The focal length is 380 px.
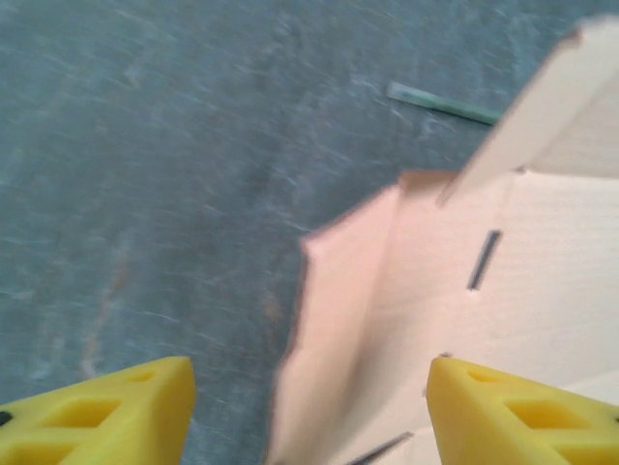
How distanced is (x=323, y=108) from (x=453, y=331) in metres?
0.24

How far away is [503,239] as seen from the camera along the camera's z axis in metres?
0.11

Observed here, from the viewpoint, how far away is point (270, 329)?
25.0cm

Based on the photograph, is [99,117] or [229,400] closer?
[229,400]

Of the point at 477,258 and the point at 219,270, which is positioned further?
the point at 219,270

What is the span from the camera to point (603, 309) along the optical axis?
0.15m

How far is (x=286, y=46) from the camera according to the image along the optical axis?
33.0cm

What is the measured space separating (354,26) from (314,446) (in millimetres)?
356

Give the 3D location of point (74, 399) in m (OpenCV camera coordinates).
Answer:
(-0.043, 0.031, 0.070)

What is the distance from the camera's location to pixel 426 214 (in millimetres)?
89

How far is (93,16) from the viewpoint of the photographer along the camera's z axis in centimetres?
30.5

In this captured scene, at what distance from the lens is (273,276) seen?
0.26 metres

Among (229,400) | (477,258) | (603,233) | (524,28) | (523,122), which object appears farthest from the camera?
(524,28)

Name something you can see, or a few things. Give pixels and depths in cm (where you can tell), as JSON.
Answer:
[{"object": "thin pale strip", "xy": [445, 105], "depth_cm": 33.0}, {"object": "card", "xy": [338, 320]}]

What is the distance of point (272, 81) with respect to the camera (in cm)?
31.5

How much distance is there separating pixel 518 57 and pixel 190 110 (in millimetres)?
325

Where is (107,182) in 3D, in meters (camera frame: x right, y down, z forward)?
(-0.137, -0.035, 0.263)

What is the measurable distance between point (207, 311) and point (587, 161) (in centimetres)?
21.3
